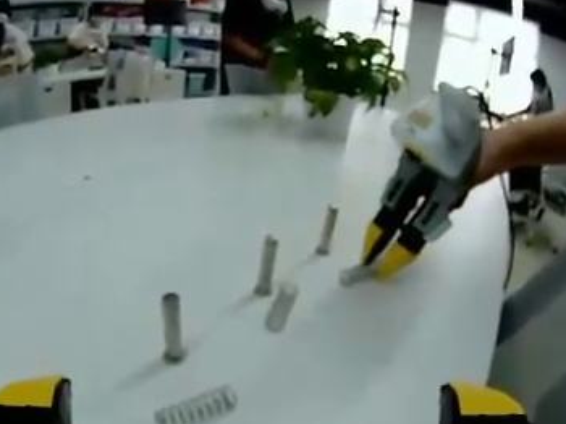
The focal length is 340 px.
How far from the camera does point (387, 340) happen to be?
0.27m

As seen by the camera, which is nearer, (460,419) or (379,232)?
(460,419)

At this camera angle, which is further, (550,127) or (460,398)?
(550,127)

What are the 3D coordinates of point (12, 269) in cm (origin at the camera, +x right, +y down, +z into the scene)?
(-27.8, 5.6, 26.9)

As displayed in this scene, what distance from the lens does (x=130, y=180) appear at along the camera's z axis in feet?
1.65

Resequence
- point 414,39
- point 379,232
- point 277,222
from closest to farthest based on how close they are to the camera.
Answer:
point 379,232
point 277,222
point 414,39

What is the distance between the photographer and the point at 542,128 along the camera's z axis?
29.0cm

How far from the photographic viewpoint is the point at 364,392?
0.725ft

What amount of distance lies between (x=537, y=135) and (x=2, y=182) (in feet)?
2.55

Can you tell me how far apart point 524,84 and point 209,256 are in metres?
4.52

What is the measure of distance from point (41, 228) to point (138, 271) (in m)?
0.16

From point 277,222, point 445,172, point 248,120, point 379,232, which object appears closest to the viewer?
point 445,172

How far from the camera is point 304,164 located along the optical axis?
0.68m

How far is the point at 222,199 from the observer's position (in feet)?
1.57

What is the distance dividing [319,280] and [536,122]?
11.91 inches

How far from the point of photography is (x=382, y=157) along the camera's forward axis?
0.83 metres

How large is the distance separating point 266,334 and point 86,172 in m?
0.44

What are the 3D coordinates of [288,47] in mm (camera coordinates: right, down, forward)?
(20, -446, 856)

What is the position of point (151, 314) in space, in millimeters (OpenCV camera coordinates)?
(-109, 85, 262)

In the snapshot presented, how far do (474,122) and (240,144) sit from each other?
573mm

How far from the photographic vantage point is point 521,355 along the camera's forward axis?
0.28 m

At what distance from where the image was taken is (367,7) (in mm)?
4548
